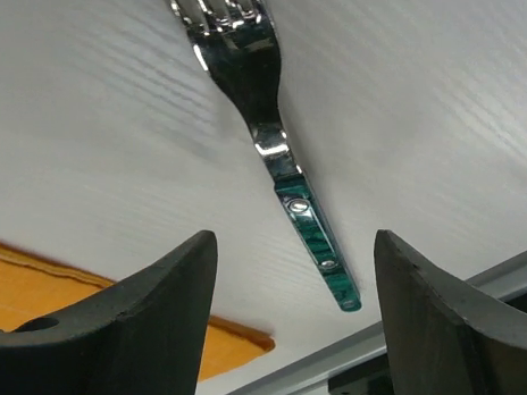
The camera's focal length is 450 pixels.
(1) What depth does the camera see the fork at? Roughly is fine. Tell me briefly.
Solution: Around 122 millimeters.
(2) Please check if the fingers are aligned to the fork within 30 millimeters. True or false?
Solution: False.
